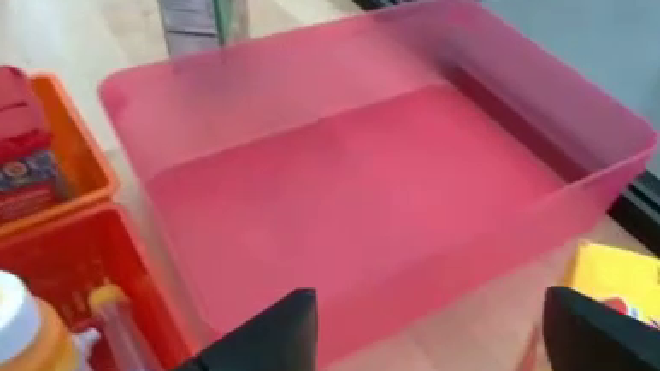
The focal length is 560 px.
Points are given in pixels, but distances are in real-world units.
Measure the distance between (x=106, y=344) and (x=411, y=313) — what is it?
0.461ft

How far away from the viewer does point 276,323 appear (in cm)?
8.7

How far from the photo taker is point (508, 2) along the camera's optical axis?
2.283 metres

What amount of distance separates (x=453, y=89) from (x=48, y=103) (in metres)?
0.266

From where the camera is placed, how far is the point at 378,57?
1.254 feet

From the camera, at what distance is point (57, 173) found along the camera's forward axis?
262 millimetres

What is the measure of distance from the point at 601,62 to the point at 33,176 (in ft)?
6.895

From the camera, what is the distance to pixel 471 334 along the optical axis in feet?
0.891

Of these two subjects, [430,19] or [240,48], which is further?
[430,19]

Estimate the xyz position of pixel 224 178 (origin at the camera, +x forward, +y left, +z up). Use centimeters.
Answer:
(34.8, 6.4, 0.4)

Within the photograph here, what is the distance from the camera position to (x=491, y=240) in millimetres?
244

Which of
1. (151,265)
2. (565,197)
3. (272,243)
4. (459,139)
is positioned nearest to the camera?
(151,265)

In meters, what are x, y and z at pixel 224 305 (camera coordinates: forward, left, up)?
(0.283, 0.053, -0.061)

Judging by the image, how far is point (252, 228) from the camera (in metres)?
0.320

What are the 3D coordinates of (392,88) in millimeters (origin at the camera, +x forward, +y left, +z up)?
(403, -46, 70)

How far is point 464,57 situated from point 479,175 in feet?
0.304

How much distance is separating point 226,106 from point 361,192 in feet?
0.320

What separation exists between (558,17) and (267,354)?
7.956 feet

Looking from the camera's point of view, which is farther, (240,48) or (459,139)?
(459,139)

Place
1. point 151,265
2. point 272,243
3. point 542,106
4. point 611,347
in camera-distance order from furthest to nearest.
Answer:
point 542,106, point 272,243, point 151,265, point 611,347

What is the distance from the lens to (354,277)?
0.969 ft

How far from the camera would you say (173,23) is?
387mm

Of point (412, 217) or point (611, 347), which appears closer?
point (611, 347)
